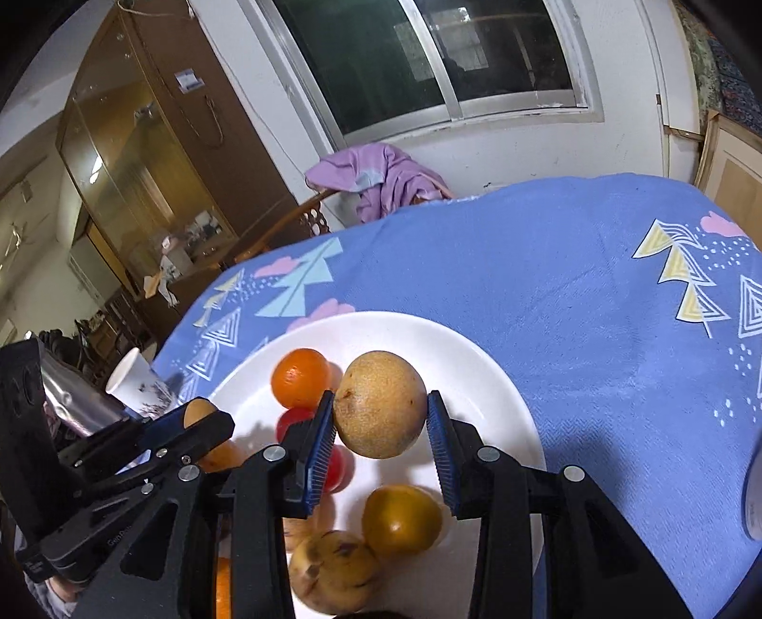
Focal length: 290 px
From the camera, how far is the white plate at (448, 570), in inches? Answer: Maybe 4.0 in.
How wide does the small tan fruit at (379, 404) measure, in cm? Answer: Around 3.7 cm across.
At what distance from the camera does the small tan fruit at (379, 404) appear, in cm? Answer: Roughly 10.5 cm from the viewpoint.
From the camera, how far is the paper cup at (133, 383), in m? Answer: I'd estimate 0.241 m.
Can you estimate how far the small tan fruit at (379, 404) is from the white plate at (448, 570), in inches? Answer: 3.7 in
